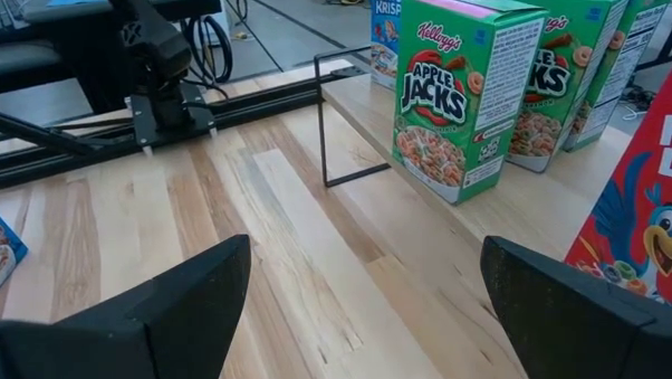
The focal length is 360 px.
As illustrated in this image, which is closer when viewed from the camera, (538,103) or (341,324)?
(538,103)

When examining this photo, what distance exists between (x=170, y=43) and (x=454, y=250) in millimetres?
473

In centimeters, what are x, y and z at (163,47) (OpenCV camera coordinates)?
(-24.0, -19.8, 50.0)

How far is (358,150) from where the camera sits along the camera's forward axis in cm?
57.6

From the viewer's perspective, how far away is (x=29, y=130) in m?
0.506

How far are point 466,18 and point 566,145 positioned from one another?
0.554ft

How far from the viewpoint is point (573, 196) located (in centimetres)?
25.5

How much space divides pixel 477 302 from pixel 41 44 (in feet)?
3.479

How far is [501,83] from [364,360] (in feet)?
0.828

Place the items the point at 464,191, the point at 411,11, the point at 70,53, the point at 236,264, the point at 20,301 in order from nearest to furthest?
the point at 236,264 → the point at 411,11 → the point at 464,191 → the point at 20,301 → the point at 70,53

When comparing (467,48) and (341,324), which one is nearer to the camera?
(467,48)

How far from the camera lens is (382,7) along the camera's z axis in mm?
357

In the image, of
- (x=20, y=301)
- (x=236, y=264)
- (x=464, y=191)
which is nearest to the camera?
(x=236, y=264)

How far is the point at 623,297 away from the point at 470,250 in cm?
36.2

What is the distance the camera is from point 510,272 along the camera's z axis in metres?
0.091

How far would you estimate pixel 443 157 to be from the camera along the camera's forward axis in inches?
9.46

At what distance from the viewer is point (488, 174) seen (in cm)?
24.9

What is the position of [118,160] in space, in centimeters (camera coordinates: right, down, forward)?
(-35.0, -4.7, 57.8)

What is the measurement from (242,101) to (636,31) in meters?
0.587

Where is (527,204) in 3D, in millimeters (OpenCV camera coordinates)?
(134, 10, 251)

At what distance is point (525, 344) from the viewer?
3.38 inches

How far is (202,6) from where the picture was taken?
923mm
